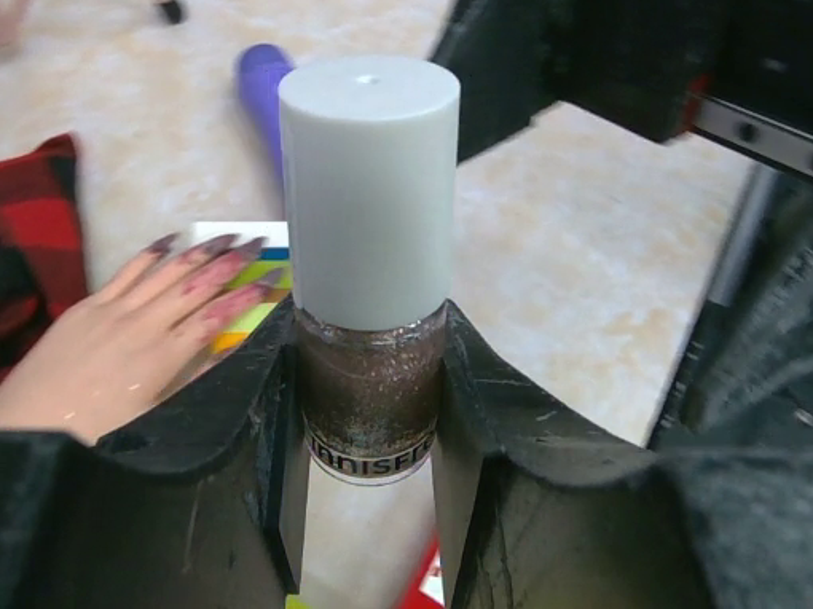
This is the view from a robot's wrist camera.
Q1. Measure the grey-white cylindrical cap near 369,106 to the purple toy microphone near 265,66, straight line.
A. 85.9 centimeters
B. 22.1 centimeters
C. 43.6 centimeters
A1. C. 43.6 centimeters

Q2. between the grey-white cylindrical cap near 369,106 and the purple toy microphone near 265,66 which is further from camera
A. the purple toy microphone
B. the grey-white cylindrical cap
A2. A. the purple toy microphone

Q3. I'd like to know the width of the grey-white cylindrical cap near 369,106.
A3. 2.2 centimeters

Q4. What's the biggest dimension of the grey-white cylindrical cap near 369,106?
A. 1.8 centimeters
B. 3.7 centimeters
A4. B. 3.7 centimeters

